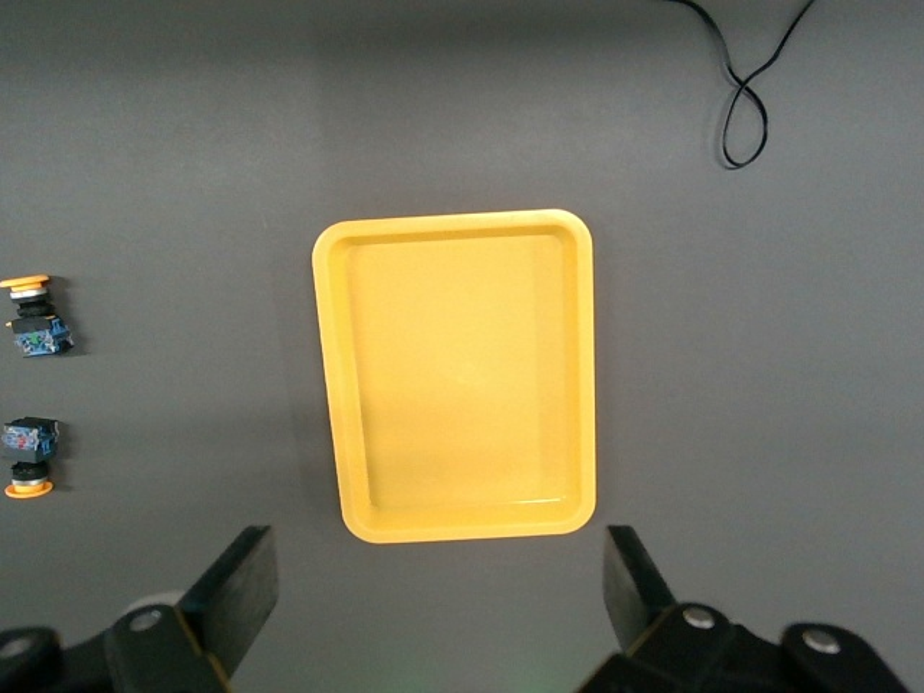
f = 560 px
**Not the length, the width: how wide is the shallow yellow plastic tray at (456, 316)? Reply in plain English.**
Just about 10.4 inches.

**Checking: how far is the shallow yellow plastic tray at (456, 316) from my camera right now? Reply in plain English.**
About 22.4 inches from the camera.

